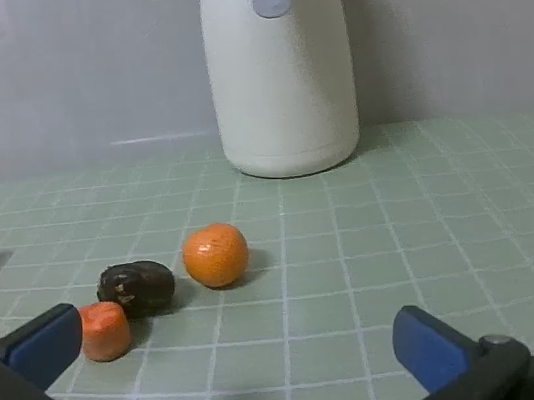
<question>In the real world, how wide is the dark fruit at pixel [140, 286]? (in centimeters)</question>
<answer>3.1 centimeters</answer>
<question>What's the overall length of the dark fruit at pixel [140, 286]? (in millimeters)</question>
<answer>44 millimeters</answer>
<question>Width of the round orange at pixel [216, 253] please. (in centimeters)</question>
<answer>3.8 centimeters</answer>
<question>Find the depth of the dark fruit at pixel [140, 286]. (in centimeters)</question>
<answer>25.1 centimeters</answer>
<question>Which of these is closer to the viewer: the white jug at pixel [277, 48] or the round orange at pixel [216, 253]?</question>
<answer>the round orange</answer>
